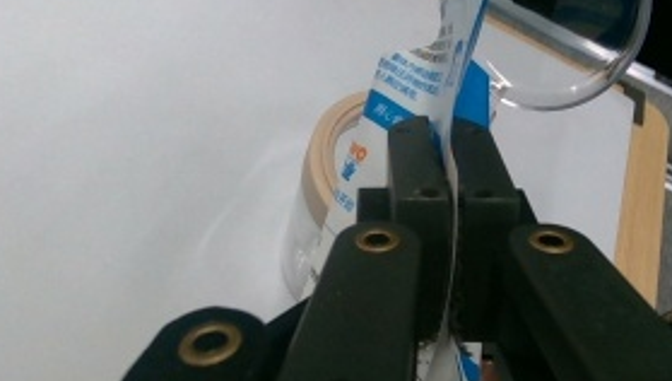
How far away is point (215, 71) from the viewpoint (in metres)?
0.33

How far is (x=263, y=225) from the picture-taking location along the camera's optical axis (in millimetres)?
283

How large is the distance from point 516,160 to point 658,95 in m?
1.43

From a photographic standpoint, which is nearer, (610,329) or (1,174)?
(610,329)

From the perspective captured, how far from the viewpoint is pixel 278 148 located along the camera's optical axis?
0.31m

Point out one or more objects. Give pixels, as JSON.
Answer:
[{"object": "bag", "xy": [466, 18]}]

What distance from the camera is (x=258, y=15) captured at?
36.4 centimetres

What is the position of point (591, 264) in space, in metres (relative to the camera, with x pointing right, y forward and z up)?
(0.036, 0.070, -0.010)

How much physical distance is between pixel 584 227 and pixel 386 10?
0.22m

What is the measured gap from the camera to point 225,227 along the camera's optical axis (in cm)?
27.8

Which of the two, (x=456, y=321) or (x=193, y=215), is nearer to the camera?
(x=456, y=321)

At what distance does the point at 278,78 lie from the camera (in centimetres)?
33.8

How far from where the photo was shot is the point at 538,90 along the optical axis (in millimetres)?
204

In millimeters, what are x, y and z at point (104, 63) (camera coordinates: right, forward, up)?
(-132, 317, 74)

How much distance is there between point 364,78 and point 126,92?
0.15 m

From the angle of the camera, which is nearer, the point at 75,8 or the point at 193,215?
the point at 193,215

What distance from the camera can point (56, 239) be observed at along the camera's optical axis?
10.20 inches

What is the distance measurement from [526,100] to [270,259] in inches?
5.83
